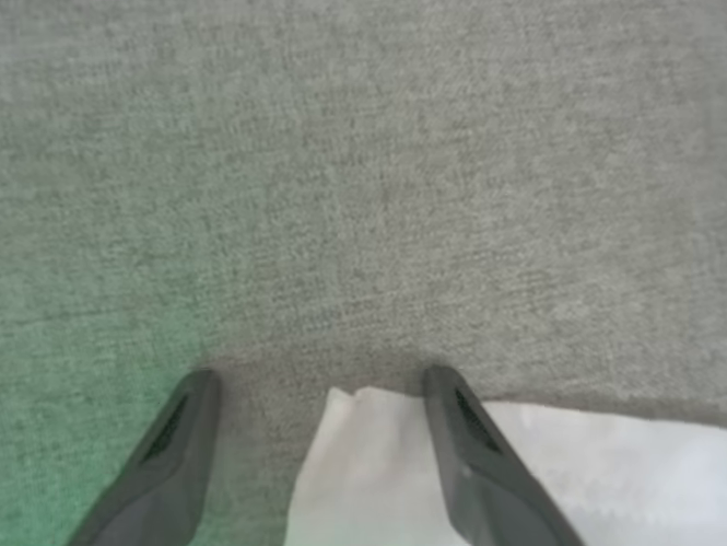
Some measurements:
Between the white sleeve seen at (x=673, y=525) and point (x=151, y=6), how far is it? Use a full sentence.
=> The actual distance between point (x=151, y=6) and the white sleeve seen at (x=673, y=525) is close to 143 mm.
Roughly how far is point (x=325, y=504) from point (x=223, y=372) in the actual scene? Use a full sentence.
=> The segment joining point (x=325, y=504) and point (x=223, y=372) has a length of 31 mm.
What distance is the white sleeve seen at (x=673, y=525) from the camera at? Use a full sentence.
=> The white sleeve seen at (x=673, y=525) appears at a camera distance of 103 mm.
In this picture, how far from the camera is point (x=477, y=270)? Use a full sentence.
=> The depth of point (x=477, y=270) is 109 mm.
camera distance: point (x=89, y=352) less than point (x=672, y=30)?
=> yes
